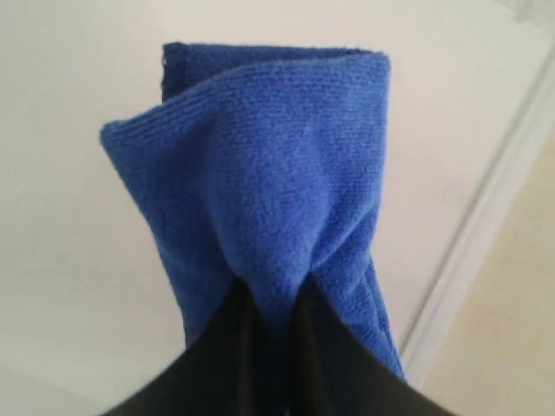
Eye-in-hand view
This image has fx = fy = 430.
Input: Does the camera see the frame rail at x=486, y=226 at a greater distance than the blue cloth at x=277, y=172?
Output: Yep.
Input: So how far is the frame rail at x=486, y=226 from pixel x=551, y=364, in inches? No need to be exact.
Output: 3 in.
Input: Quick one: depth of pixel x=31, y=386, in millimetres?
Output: 201 mm.
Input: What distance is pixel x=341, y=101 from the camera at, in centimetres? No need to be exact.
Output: 10 cm.
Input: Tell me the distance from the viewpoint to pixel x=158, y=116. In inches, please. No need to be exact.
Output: 4 in.
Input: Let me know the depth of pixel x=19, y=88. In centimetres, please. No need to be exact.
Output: 19 cm.
